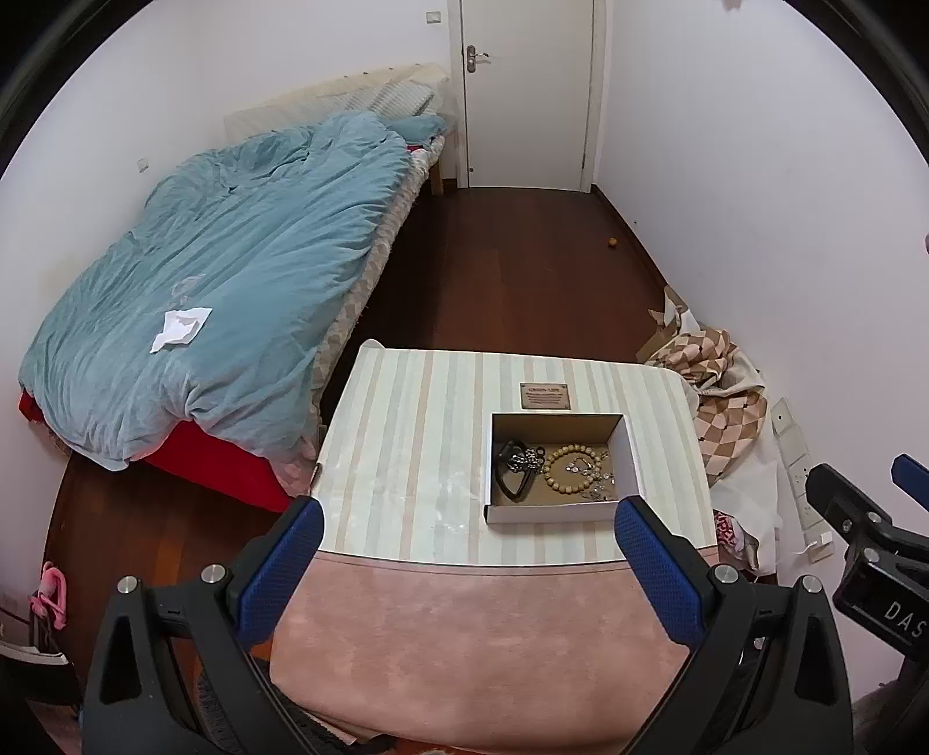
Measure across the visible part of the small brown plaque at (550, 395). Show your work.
True size ≈ 7.8 cm
Endpoints: (520, 395), (569, 396)
Apparent size = √((569 − 520)² + (396 − 395)²) = 49 px
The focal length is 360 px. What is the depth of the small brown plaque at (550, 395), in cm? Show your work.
Depth = focal length × true size / apparent size = 360 × 7.8 / 49 = 57.3 cm
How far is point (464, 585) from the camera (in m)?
0.375
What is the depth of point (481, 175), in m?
2.103
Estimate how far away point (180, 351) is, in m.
0.404
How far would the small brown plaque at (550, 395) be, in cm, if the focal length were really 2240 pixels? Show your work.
Depth = focal length × true size / apparent size = 2240 × 7.8 / 49 = 356.6 cm
